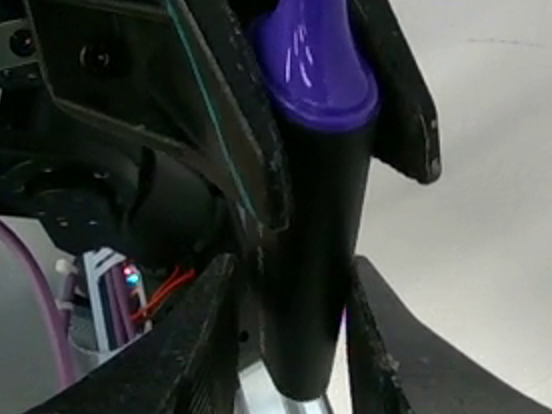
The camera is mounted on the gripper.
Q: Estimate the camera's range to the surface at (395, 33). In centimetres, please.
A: 11
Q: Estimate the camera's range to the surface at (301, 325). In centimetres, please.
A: 14
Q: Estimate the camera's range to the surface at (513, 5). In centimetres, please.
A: 41
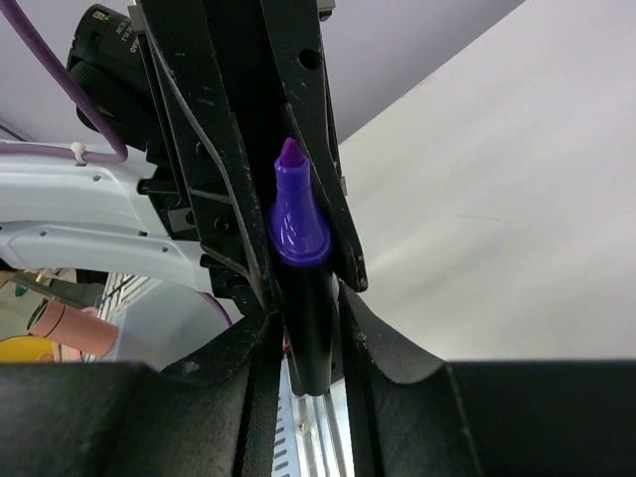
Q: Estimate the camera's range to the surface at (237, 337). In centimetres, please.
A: 9
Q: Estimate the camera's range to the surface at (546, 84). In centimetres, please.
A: 42
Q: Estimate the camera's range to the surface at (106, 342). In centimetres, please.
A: 73
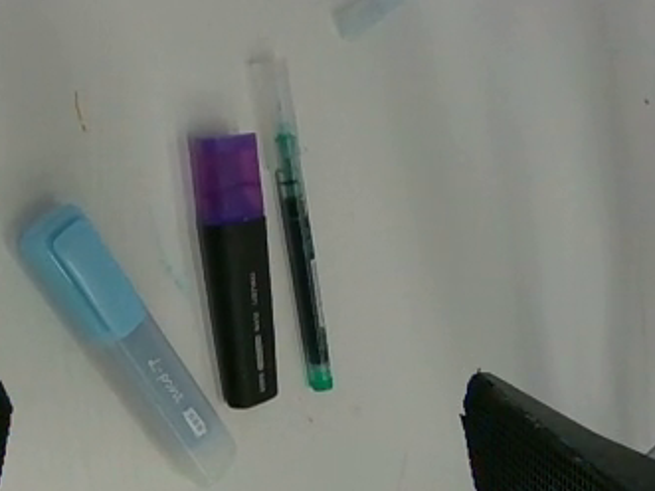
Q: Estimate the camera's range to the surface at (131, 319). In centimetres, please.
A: 25
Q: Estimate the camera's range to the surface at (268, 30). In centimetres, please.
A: 32
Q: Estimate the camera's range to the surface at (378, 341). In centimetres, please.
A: 38
